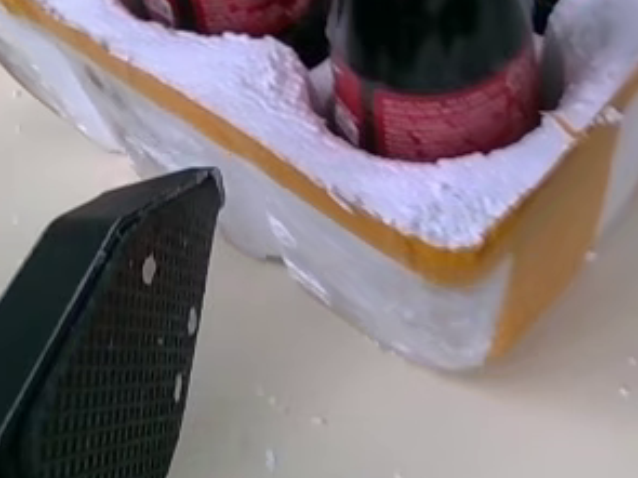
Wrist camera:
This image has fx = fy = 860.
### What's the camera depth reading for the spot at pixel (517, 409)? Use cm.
Depth: 26.6cm.

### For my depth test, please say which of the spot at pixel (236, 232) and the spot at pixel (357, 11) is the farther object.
Probably the spot at pixel (236, 232).

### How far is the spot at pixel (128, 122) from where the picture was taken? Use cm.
It's about 26.9cm away.

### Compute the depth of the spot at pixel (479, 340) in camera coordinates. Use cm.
I'd say 23.5cm.

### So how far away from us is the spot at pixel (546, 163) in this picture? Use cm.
Around 18.5cm.

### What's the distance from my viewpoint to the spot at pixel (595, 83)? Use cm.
Roughly 19.3cm from the viewpoint.

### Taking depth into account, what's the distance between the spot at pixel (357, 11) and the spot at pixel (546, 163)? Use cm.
Roughly 5.3cm.

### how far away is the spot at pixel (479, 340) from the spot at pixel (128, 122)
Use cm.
Best guess: 12.6cm.

